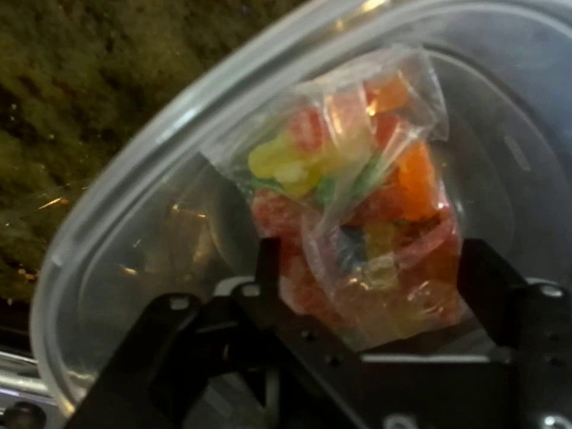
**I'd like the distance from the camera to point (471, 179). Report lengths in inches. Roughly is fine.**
Maybe 7 in.

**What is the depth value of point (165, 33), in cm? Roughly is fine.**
Roughly 15 cm from the viewpoint.

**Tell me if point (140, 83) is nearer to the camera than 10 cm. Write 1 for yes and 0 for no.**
0

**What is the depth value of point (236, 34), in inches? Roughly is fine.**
About 6 in from the camera.

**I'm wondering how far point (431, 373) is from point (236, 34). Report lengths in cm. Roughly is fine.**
Approximately 12 cm.

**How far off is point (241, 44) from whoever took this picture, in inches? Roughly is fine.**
The depth is 6 in.

